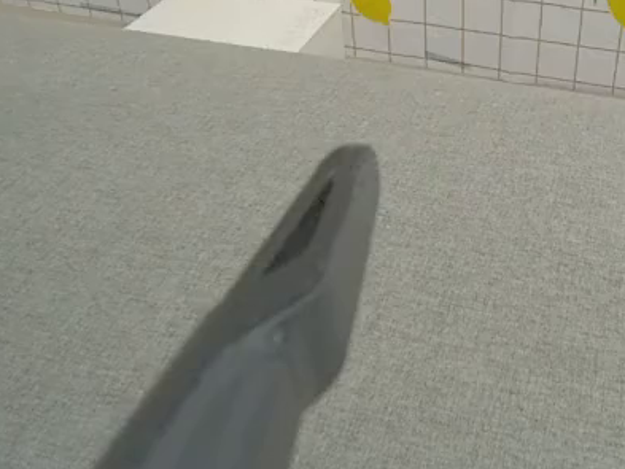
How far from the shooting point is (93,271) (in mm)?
328

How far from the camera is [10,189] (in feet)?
1.229

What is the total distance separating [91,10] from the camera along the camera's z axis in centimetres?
115.0

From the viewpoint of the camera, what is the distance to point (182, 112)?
416 millimetres

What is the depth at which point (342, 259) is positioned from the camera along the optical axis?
0.089 m

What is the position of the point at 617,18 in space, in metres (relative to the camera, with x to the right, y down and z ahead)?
(0.348, -0.246, 0.843)

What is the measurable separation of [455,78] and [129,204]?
0.184m

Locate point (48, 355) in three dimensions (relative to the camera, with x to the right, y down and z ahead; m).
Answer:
(-0.085, 0.038, 0.300)

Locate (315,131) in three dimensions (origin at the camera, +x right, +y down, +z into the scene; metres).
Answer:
(0.002, -0.050, 0.394)

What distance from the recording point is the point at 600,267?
0.300 metres

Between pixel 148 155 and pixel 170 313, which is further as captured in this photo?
pixel 148 155

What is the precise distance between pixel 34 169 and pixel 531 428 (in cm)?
24.9

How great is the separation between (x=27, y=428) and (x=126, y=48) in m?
0.263

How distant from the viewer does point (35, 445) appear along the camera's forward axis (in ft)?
0.898

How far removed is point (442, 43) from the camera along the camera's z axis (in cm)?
96.5

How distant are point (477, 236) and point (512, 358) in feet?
0.205

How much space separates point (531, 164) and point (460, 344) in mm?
116

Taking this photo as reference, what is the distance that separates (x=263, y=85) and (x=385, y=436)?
0.233 metres

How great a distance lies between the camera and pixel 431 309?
0.292 metres
